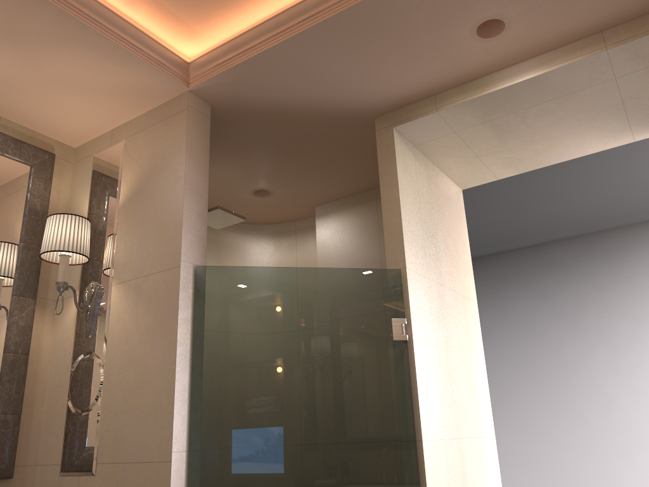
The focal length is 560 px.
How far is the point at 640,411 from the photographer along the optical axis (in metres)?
3.96

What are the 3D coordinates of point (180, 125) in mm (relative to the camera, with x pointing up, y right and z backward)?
(458, -556, -2177)

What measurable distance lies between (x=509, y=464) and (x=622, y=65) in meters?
3.32

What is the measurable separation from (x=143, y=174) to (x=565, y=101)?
1709 millimetres

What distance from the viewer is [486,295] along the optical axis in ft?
15.8

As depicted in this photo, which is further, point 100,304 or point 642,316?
point 642,316

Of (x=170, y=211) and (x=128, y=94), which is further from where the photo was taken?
(x=128, y=94)

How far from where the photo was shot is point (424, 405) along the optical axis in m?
2.04

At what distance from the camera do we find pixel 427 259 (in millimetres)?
2377

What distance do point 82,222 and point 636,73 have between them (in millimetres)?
2155

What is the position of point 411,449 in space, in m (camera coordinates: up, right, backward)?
(-1.77, 0.74, -4.83)

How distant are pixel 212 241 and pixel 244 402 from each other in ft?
7.71

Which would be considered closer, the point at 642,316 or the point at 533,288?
the point at 642,316

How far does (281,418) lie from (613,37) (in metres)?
4.27

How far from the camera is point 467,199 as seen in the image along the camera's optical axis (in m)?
3.72

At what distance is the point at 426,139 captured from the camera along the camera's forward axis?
249cm

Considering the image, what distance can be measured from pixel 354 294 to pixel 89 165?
3.70m

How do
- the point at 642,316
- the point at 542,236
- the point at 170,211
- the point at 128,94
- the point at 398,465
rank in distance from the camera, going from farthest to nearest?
1. the point at 398,465
2. the point at 542,236
3. the point at 642,316
4. the point at 128,94
5. the point at 170,211

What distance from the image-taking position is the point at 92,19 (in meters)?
1.86

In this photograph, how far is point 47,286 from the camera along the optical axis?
233 centimetres

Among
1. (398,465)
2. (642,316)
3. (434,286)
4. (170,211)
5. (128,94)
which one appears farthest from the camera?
(398,465)

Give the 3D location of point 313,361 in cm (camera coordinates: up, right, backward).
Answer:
(-117, -11, -555)

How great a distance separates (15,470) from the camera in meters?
2.07
